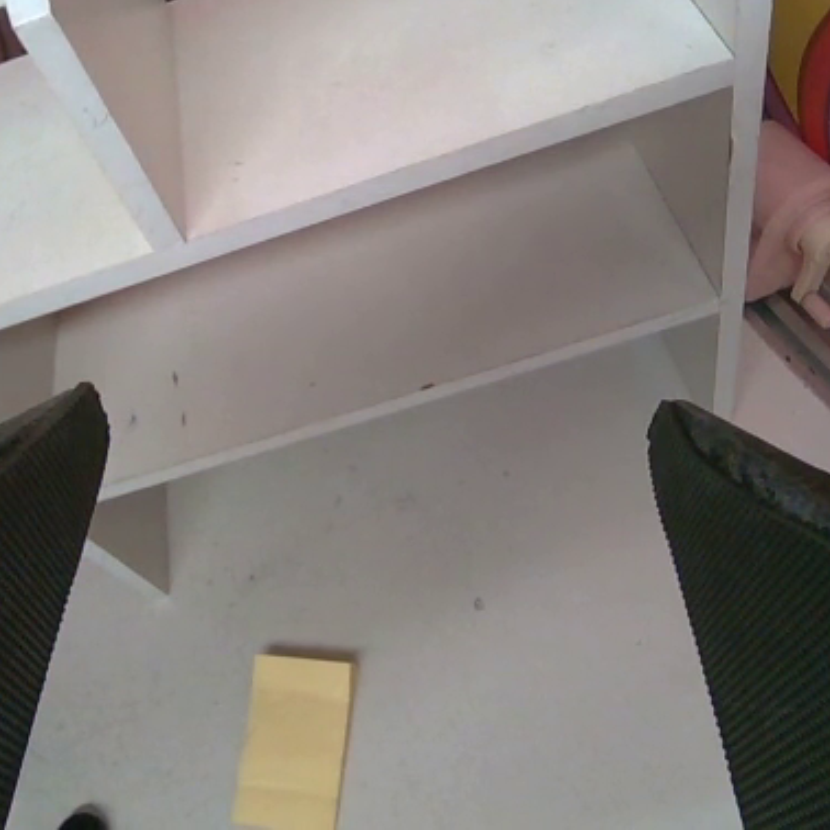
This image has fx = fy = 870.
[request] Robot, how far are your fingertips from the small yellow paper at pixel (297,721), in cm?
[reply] I estimate 33.1 cm.
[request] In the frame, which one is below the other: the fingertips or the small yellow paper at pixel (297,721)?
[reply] In the frame, the small yellow paper at pixel (297,721) is below the fingertips.
